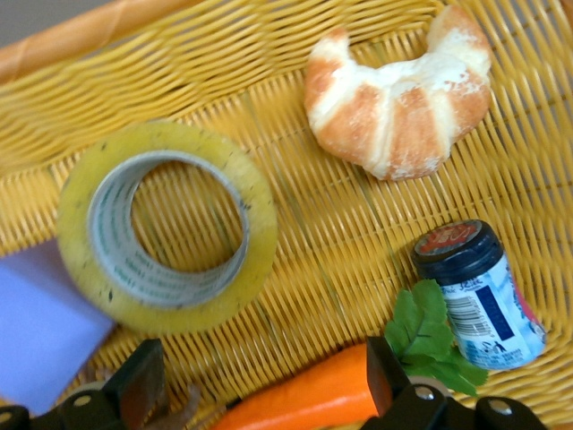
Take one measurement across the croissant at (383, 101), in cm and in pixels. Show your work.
Real size ~ 9.3 cm
Endpoints: (307, 117), (489, 79)
Size in pixels = sqrt((489 - 307)**2 + (117 - 79)**2) = 186 px
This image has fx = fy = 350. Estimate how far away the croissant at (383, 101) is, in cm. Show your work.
Distance = focal length * real size / size in pixels = 350 * 9.3 / 186 = 17.5 cm
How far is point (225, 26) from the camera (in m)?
0.162
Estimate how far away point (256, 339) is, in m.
0.239
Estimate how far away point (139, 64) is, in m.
0.164
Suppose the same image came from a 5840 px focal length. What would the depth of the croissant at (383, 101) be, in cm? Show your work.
Distance = focal length * real size / size in pixels = 5840 * 9.3 / 186 = 292.0 cm
